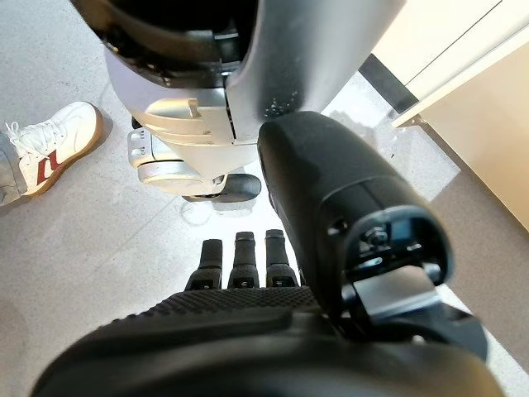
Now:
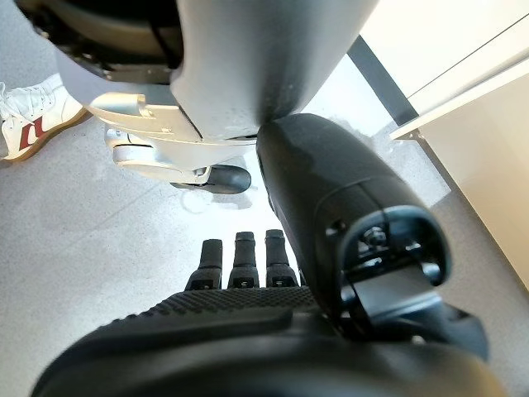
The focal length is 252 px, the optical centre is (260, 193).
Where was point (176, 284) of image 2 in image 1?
hidden
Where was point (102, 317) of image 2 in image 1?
hidden
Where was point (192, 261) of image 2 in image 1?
hidden
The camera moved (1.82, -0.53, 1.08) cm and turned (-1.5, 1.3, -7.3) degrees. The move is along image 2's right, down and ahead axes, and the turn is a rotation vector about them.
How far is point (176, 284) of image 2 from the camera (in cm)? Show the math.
Same point in image 1: hidden, so can't triangulate
Estimated depth ≈ 71.4 cm
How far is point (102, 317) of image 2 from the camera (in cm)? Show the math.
Same point in image 1: hidden, so can't triangulate
Estimated depth ≈ 68.4 cm
